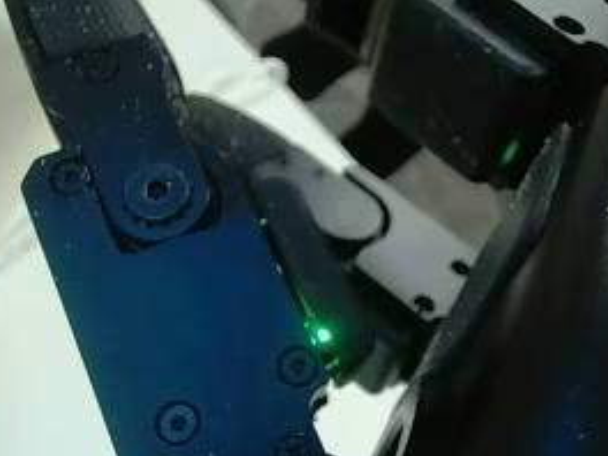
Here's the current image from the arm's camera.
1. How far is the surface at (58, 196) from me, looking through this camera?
0.080 m
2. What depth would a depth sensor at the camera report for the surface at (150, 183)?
0.079 m
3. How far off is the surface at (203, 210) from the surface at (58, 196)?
0.016 m
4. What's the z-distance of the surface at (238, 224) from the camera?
0.078 m
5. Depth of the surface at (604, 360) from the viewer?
0.054 m
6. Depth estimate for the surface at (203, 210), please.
0.078 m
